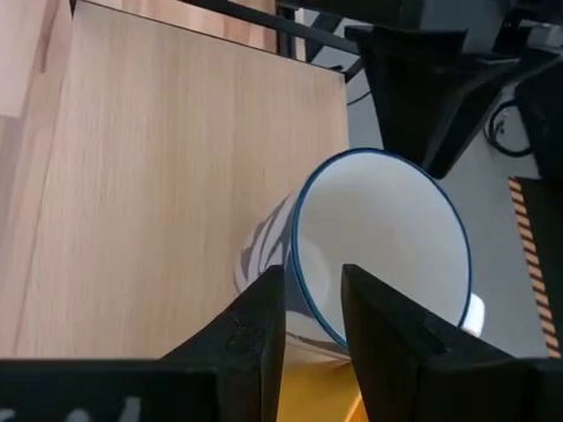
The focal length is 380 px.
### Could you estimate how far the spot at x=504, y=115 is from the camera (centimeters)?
Around 214.2cm.

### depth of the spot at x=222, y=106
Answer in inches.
Around 10.2in.

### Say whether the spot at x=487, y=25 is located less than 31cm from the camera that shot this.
Yes.

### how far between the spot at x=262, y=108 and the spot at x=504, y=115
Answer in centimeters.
Around 231.1cm.

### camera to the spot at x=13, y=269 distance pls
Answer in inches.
Around 12.2in.

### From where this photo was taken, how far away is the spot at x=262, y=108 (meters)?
Around 0.272m.

